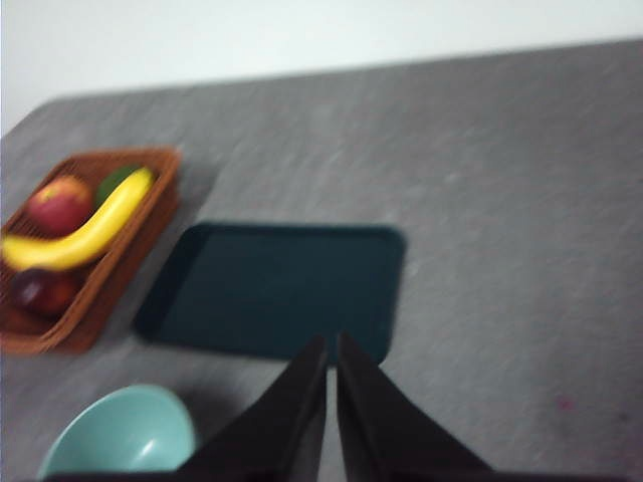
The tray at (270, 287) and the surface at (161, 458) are 18 centimetres apart.
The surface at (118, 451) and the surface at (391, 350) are 24 centimetres apart.
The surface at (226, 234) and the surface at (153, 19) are 45 centimetres apart.
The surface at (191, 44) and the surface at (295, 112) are 25 centimetres apart.
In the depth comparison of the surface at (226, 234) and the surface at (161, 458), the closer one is the surface at (161, 458).
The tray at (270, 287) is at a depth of 46 centimetres.
